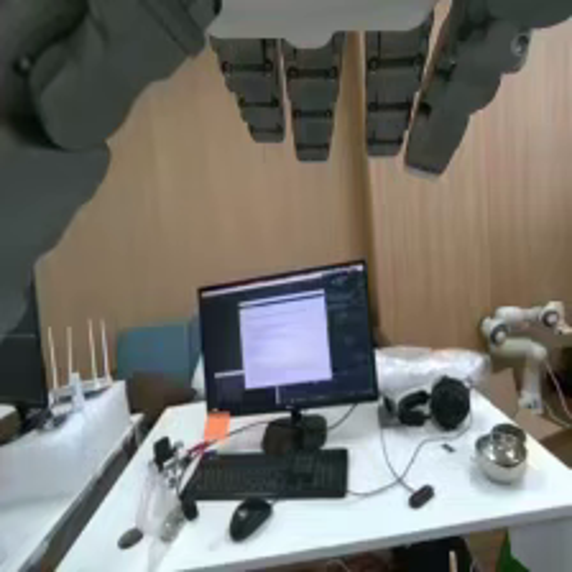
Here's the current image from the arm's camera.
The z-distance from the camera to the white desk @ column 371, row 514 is 31.2 in.
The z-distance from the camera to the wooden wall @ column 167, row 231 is 110.6 in.
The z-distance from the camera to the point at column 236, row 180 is 109.6 in.
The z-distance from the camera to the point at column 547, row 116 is 106.7 in.
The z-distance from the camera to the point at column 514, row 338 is 107.3 in.
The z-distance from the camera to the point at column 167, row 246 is 110.9 in.
